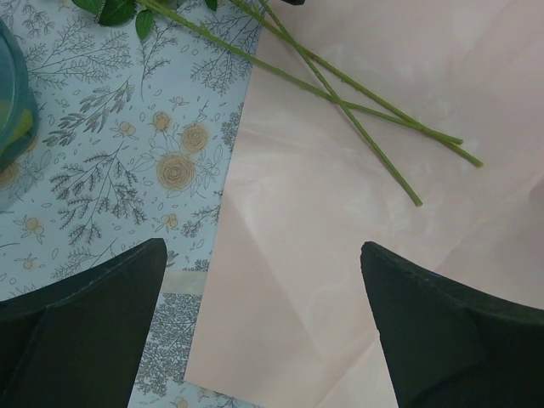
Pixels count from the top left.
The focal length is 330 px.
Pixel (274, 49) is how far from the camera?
363 mm

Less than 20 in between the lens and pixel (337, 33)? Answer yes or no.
Yes

